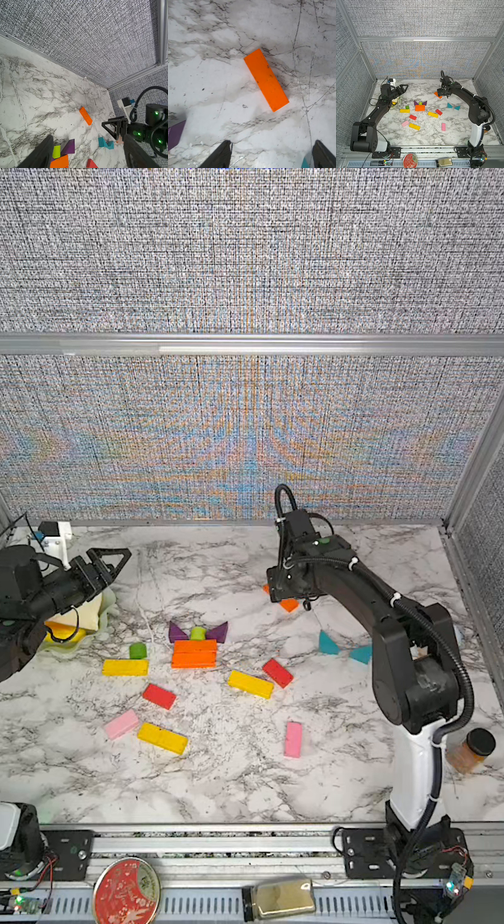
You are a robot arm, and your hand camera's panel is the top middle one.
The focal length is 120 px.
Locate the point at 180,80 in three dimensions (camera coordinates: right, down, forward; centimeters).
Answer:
(-11.3, -0.6, 21.4)

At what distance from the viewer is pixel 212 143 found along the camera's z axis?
20.5cm

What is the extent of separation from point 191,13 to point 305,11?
187 mm

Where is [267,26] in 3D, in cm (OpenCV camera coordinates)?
(2.6, -8.7, 18.7)

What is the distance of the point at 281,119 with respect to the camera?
0.604 ft

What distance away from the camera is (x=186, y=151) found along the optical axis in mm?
213

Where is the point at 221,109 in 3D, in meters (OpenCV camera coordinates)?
(-0.048, 0.039, 0.202)

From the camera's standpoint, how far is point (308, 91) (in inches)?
6.90

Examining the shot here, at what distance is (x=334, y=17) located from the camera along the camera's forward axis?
0.548 ft

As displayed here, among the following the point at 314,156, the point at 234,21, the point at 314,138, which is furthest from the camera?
the point at 234,21

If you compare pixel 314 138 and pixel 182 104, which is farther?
pixel 182 104

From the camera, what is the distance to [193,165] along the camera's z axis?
21.1 cm

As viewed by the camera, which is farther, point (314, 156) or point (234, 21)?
point (234, 21)

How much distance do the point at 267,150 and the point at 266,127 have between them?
3.4cm

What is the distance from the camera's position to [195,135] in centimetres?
21.0

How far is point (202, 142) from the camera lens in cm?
20.8

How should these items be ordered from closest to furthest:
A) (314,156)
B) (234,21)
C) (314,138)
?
(314,156) < (314,138) < (234,21)

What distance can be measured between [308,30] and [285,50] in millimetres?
48

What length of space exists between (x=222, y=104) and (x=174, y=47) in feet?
0.381

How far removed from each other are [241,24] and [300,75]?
0.402 ft

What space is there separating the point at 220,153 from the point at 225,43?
6.19 inches

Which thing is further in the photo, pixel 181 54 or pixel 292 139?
pixel 181 54

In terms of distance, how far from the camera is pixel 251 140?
0.634ft
